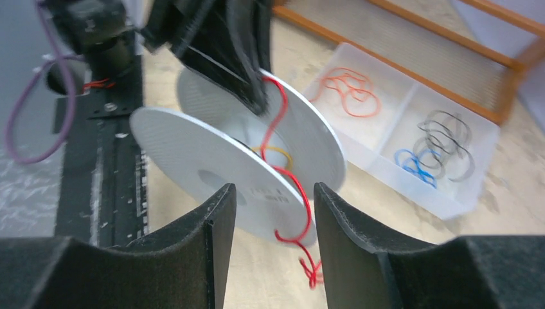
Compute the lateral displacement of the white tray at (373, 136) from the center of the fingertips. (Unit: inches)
6.4 inches right.
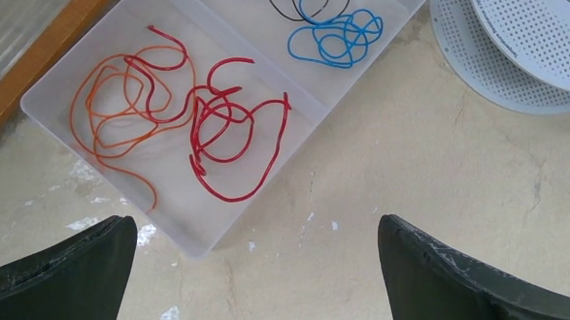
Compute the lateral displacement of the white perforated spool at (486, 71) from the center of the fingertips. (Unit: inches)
7.9 inches right.
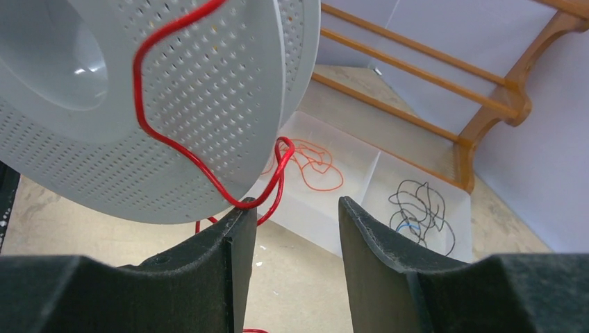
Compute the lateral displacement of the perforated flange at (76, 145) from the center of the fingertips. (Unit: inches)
4.3 inches left.
